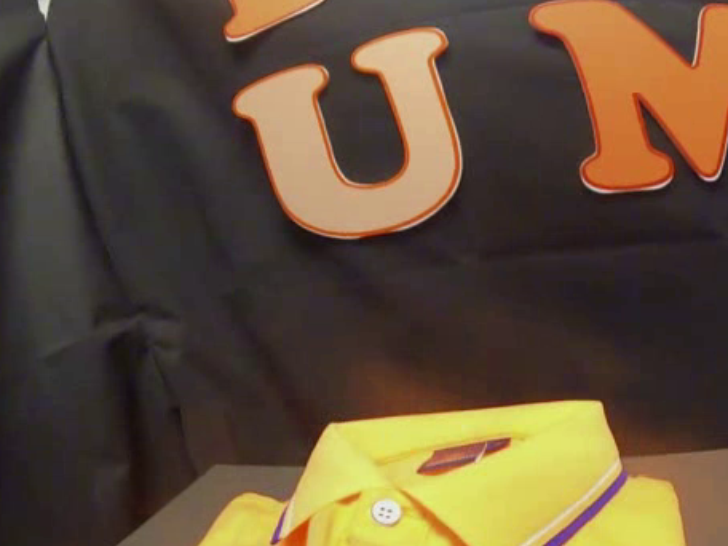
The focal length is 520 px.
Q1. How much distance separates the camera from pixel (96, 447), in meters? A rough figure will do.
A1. 0.62

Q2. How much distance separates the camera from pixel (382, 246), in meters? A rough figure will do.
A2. 0.69

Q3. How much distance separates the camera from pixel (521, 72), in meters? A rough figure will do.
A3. 0.59

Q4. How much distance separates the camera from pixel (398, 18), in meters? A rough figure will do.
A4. 0.63

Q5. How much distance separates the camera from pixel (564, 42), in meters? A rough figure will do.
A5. 0.57

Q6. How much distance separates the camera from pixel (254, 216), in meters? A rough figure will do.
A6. 0.74

